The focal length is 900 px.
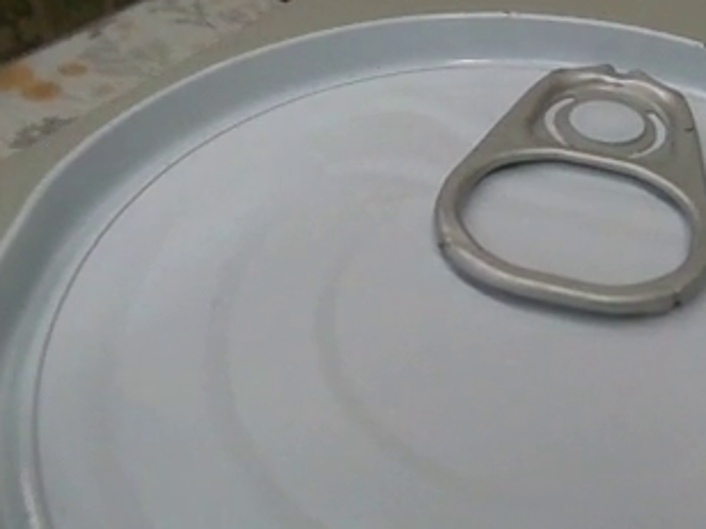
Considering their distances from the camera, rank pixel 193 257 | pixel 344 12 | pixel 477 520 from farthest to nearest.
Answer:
pixel 344 12 → pixel 193 257 → pixel 477 520

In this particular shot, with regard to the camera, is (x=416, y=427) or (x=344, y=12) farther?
(x=344, y=12)

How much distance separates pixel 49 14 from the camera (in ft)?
3.10

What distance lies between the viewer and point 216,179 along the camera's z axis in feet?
0.35

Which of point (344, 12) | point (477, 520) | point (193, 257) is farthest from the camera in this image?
point (344, 12)

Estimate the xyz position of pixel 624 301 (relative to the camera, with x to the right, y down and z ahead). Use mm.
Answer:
(28, 4, 91)

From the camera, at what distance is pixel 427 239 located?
10.2 centimetres

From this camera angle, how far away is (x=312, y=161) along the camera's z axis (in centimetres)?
11.1

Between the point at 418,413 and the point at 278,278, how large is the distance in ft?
0.07

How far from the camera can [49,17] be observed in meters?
0.95

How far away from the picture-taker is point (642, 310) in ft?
0.30

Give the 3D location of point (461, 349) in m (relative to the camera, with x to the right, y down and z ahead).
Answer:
(0.011, 0.009, 0.091)

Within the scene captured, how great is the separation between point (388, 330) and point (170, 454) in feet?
0.08

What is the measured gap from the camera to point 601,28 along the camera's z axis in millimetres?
119

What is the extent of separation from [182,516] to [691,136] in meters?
0.07

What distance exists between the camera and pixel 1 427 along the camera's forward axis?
0.09 metres

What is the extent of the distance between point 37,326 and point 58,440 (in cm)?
1.5

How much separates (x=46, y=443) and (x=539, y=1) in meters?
0.17

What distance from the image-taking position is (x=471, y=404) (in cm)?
8.6

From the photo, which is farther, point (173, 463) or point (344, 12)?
point (344, 12)

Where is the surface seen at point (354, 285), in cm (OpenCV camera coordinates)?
(0.0, 0.2, 9.7)
